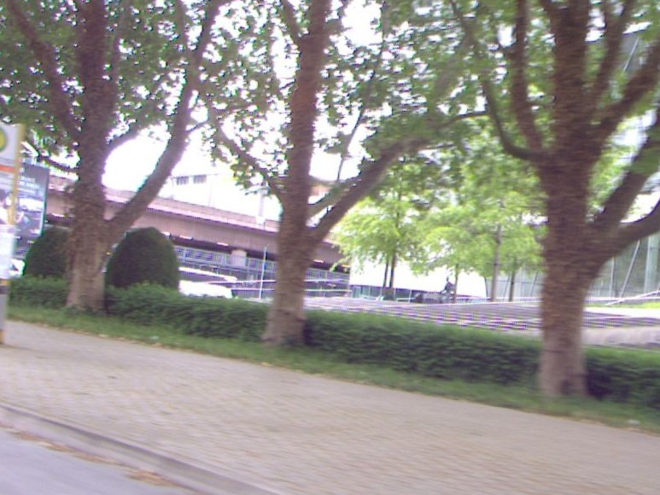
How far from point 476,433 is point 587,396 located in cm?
553

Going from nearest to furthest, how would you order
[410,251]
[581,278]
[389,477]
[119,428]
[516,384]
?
[389,477] → [119,428] → [581,278] → [516,384] → [410,251]

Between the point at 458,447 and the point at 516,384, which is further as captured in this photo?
the point at 516,384

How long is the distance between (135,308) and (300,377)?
924 cm

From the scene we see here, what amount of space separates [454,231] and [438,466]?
105 feet

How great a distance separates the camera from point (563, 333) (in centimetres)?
1435

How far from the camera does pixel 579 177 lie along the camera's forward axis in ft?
48.4

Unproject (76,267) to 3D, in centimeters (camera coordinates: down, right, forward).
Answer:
(59, -640, 2378)

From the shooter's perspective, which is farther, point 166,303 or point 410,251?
point 410,251

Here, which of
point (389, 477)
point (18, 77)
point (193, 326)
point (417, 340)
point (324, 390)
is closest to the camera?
point (389, 477)

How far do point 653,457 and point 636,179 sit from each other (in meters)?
7.37

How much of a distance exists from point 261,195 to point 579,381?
32.5 ft

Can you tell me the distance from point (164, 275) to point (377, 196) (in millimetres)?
7132

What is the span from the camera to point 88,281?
77.6 ft

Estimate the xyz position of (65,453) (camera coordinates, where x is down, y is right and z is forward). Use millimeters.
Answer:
(1726, -2228, 7699)

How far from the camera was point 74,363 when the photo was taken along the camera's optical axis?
13.4 meters

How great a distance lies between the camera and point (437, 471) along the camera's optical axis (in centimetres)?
717

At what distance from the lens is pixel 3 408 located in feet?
29.2

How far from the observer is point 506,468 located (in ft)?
24.6

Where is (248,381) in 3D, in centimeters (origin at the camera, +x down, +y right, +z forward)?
(202, -124, 1353)

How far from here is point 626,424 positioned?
12298 millimetres

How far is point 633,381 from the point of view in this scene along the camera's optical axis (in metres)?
14.3

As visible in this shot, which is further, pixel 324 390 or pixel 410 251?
pixel 410 251
